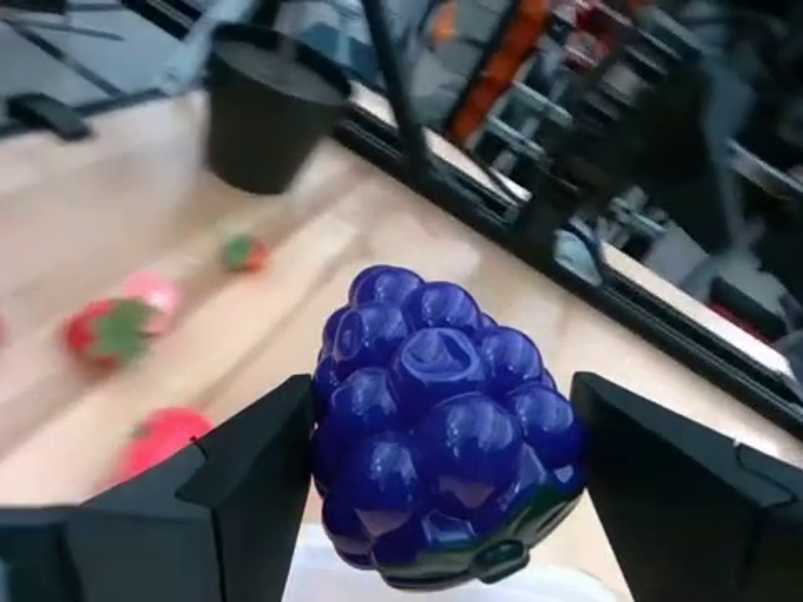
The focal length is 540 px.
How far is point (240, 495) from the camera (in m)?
0.07
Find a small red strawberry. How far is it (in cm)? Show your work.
Location: (107, 340)
Endpoints: (110, 300), (110, 367)
Span in the image = 367 - 300 = 67 px
Physical span ≈ 3.5 cm
Distance = focal length × physical span / span in the image = 540 × 3.5 / 67 = 28.2 cm
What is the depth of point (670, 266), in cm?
294.2
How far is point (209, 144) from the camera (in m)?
0.42
